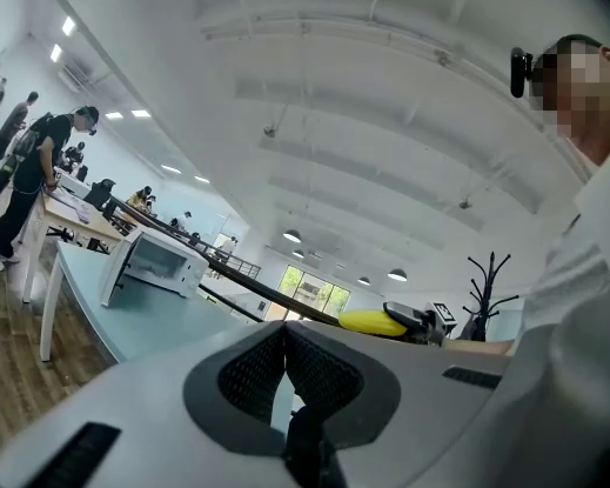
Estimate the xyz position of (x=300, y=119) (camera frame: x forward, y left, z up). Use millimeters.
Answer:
(2924, 34, 2350)

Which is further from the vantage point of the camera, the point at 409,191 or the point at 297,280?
the point at 297,280

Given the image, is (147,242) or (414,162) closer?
(147,242)

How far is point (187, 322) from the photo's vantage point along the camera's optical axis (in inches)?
26.01

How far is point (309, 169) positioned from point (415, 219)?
9.826 ft

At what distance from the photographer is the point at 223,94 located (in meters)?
2.24

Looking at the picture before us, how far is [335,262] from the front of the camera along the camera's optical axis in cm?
701.6

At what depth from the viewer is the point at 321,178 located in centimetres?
430.4

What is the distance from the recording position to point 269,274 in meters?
6.28

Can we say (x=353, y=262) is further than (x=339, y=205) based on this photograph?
Yes

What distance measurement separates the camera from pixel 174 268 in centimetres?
83.9

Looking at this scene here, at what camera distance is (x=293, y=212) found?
6083mm

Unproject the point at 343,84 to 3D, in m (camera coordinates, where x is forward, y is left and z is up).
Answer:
(2.010, -0.628, 2.271)

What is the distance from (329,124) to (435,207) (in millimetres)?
2922

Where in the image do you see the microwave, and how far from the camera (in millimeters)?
(159, 260), 768 millimeters

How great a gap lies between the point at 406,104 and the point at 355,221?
3.58m

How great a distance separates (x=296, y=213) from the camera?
19.892 feet

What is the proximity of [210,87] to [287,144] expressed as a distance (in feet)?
6.63
